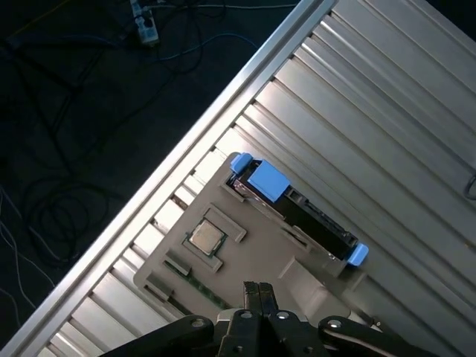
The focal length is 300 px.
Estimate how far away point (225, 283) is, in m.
0.361
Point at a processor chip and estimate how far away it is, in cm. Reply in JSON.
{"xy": [207, 237], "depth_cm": 35.5}
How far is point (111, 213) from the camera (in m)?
1.179
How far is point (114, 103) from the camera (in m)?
1.190
